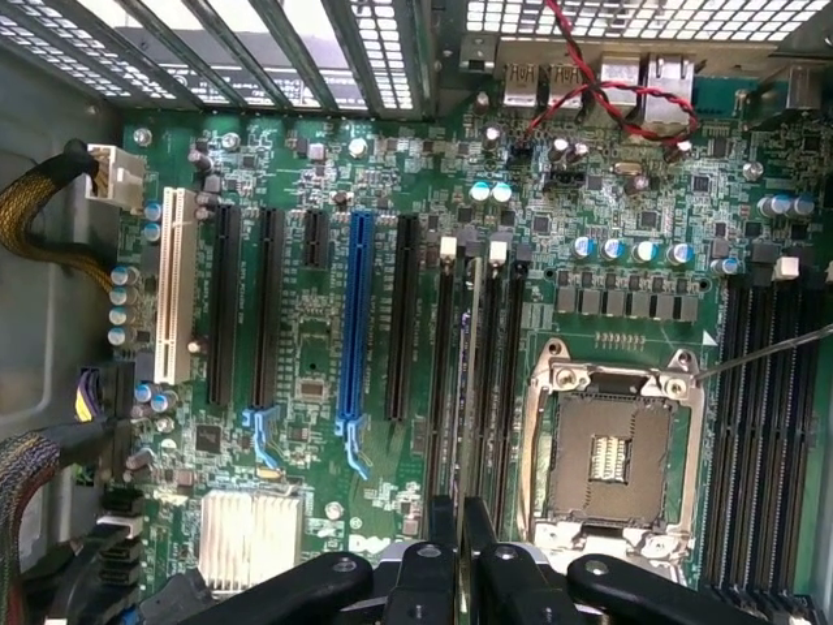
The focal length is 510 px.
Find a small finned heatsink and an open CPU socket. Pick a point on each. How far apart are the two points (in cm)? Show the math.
Small finned heatsink: pixel (254, 534), depth ≈ 23.0 cm
Open CPU socket: pixel (612, 449), depth ≈ 22.6 cm
Gap across the image ≈ 16.5 cm
Depth gap = 23.0 - 22.6 = 0.4 cm
Straight-line distance = √(gap across the image² + depth gap²) = √(16.5² + 0.4²) = 16.5 cm
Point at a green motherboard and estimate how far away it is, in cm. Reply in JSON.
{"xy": [326, 326], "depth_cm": 23.4}
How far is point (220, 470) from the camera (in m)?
0.240
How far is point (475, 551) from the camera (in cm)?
10.5
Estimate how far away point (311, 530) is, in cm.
23.8
